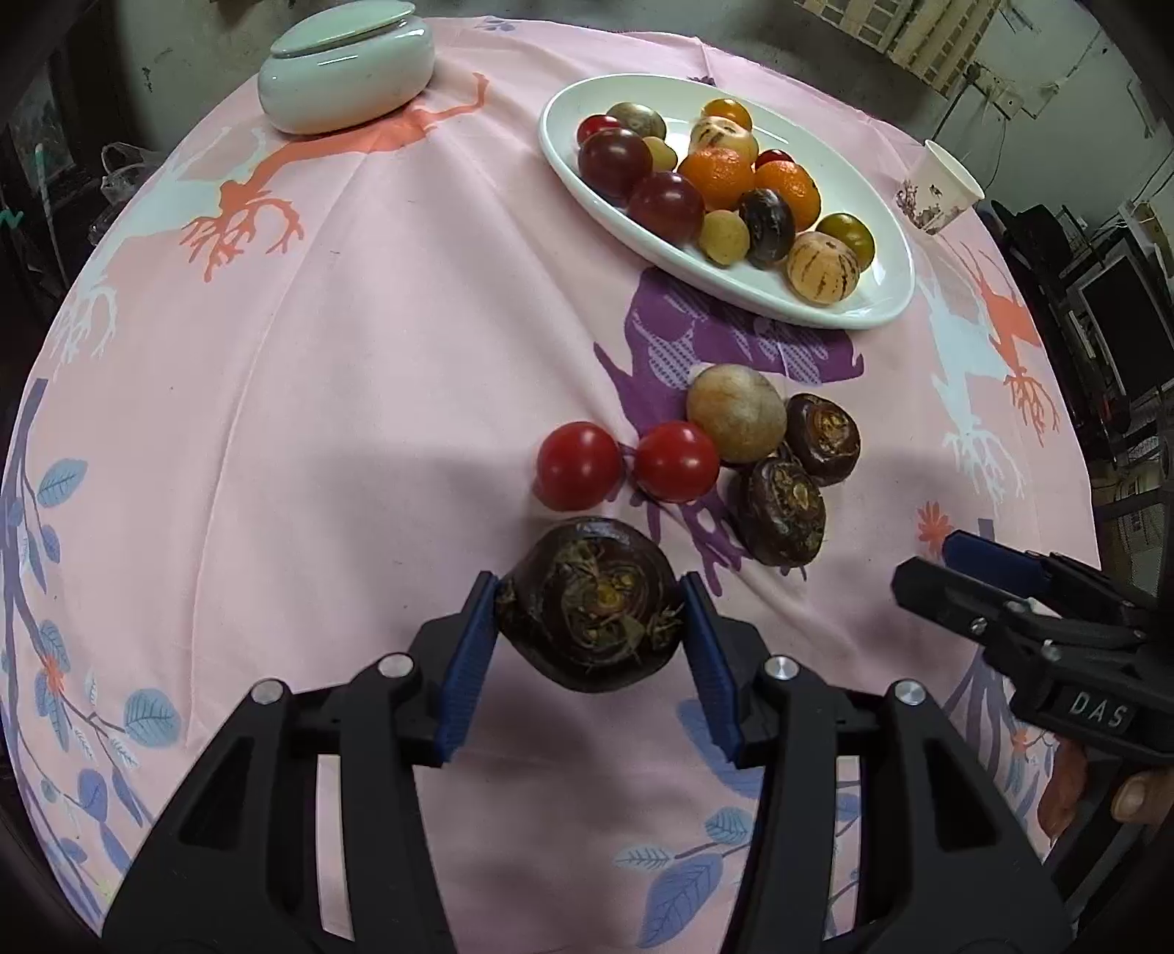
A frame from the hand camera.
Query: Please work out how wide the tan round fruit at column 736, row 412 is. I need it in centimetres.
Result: Best guess: 4.2 cm.
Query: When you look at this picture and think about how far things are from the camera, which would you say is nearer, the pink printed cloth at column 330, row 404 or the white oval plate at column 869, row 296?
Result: That's the pink printed cloth.
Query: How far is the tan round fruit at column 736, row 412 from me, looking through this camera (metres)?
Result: Depth: 0.157 m.
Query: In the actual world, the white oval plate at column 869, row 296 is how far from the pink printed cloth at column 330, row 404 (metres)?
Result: I'd say 0.295 m.
